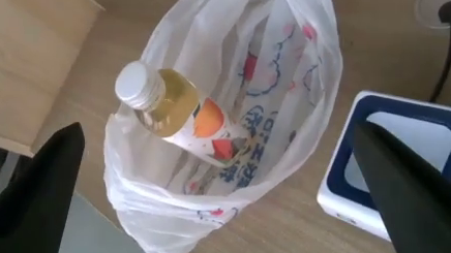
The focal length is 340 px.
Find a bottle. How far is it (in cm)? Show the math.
Position in the image: (178, 113)
Opposite edges: (161, 137), (199, 91)
Size in the image = sqrt((199 - 161)**2 + (137 - 91)**2) = 60 px
Real size ~ 5.7 cm
Depth = focal length * real size / size in the image = 340 * 5.7 / 60 = 32.3 cm
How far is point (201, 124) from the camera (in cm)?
33.4
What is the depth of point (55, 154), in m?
0.100
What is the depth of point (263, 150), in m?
0.402
